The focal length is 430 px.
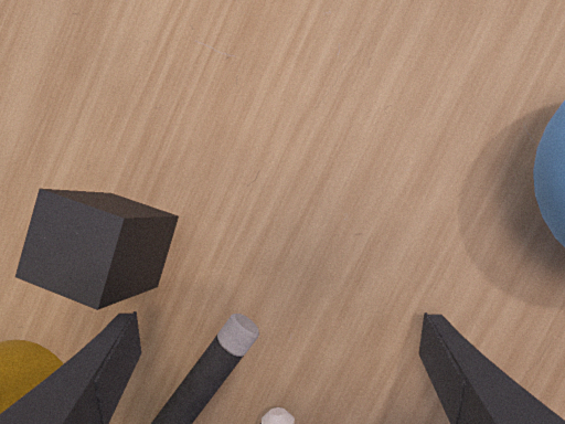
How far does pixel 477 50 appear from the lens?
15.2cm

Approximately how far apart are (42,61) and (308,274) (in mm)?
144

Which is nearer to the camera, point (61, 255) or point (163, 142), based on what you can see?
point (61, 255)

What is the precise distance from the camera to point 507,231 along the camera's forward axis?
151 mm

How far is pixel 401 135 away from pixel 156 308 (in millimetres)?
117

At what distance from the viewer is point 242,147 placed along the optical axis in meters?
0.168

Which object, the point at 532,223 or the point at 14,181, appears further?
the point at 14,181

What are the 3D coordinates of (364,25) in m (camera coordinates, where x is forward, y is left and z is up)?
(0.160, -0.030, 0.069)

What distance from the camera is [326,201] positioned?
0.533 ft

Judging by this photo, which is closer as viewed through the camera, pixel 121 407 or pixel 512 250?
pixel 512 250

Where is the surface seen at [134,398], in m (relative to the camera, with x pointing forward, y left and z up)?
(0.178, 0.061, -0.076)

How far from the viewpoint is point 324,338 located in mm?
163

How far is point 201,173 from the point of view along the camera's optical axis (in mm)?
172

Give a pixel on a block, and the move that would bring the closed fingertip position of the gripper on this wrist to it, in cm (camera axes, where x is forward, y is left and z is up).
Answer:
[95,246], offset (-1.7, 5.8, 3.2)

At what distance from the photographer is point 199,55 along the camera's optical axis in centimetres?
17.1

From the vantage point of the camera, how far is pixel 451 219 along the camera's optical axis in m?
0.154

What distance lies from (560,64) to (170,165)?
14.6cm
